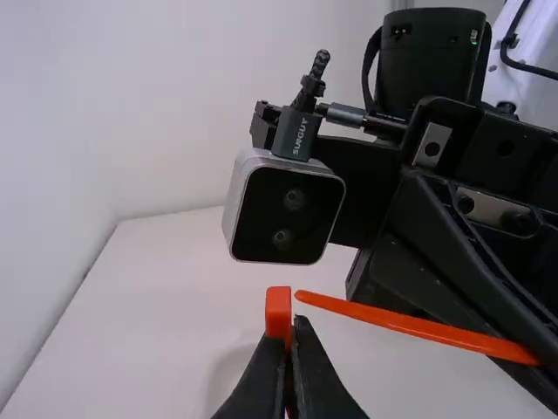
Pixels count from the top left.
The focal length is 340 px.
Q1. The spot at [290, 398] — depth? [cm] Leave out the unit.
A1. 8.1

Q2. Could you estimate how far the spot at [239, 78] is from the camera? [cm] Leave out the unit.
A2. 83.2

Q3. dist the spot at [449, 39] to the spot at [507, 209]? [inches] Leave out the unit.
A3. 4.3

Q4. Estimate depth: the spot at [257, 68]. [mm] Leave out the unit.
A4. 828

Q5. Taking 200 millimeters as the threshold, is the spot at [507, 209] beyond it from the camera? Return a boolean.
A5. false

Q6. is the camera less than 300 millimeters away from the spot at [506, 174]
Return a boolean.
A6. true

